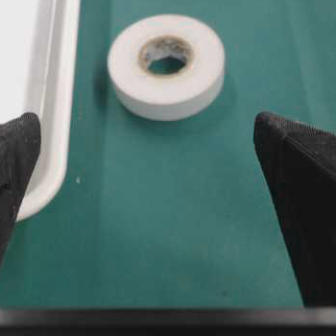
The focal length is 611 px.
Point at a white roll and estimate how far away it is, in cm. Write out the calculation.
Location: (200, 72)
Edges: (108, 67), (223, 67)
Size in the image = 223 - 108 = 115 px
True size ≈ 7.4 cm
Distance = focal length · true size / size in the image = 611 · 7.4 / 115 = 39.3 cm
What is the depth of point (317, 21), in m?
0.428
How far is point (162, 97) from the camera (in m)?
0.378
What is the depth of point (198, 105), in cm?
38.4
